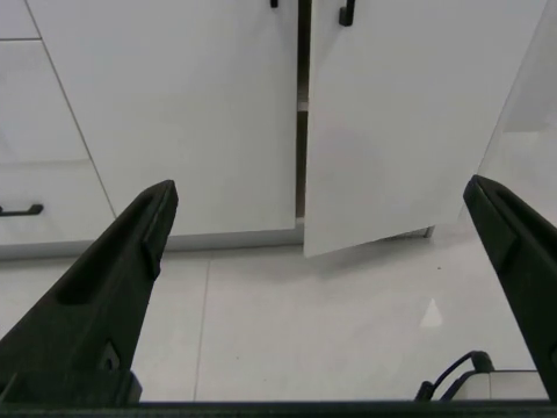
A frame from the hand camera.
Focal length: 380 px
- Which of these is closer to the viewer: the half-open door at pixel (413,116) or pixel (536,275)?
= pixel (536,275)
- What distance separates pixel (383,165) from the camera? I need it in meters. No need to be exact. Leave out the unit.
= 0.76
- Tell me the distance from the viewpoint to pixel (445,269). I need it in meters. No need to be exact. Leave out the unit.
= 0.89
